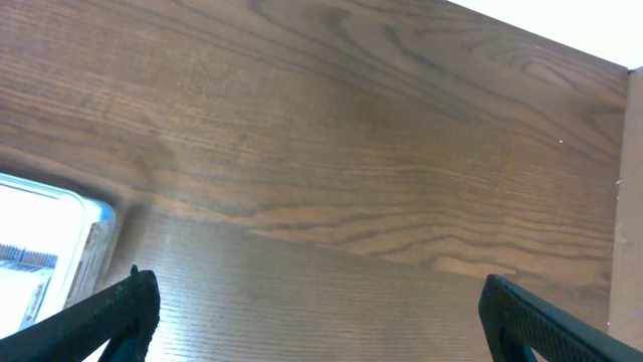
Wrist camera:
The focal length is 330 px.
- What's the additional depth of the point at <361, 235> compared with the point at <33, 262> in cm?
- 9.5 centimeters
